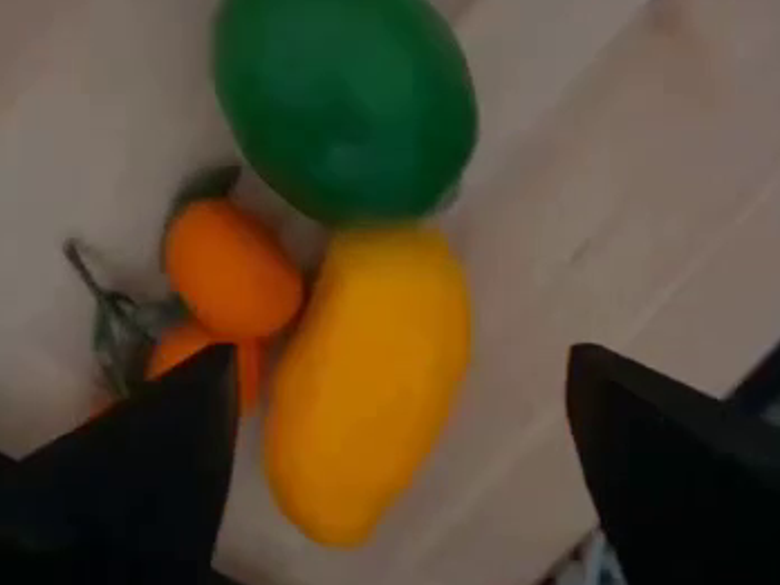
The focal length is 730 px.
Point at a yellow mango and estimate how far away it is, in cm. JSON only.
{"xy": [368, 382], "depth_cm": 22.7}
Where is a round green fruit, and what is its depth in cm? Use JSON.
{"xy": [341, 75], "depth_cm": 18.8}
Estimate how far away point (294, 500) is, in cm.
24.4
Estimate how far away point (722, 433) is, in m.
0.07
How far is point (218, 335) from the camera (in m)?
0.22
